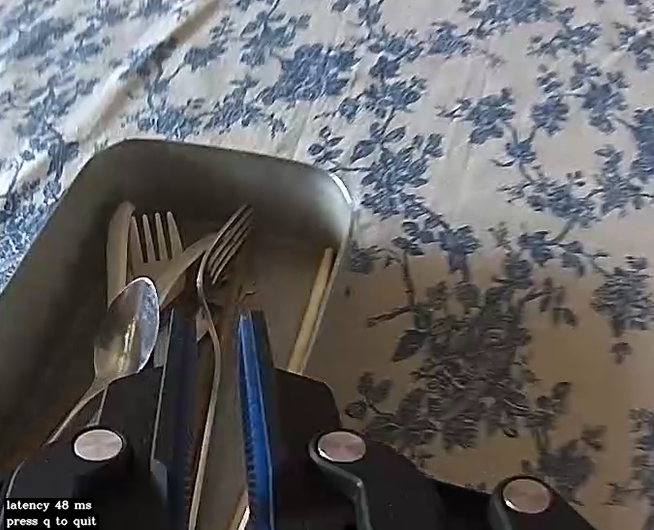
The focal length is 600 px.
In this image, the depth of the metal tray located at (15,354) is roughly 8.6 in.
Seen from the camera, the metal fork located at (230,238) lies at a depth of 10.6 in.
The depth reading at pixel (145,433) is 3.4 in.
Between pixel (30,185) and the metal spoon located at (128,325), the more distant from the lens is pixel (30,185).
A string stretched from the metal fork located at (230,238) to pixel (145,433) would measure 7.4 in.
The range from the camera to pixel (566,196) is 11.9 in.
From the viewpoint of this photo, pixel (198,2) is 16.6 in away.
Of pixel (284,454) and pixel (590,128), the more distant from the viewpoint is pixel (590,128).
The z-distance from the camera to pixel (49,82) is 14.7 in.
